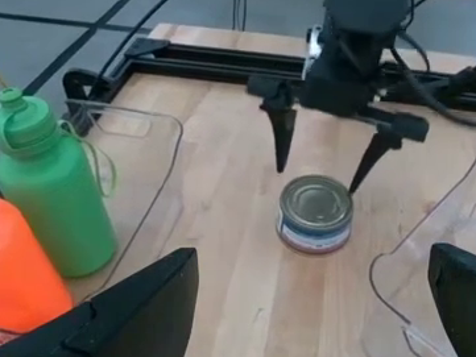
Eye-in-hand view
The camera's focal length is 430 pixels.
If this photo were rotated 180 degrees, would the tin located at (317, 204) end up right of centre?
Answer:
No.
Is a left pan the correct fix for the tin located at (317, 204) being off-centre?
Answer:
No.
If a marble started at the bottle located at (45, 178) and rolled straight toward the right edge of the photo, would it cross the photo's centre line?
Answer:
Yes.
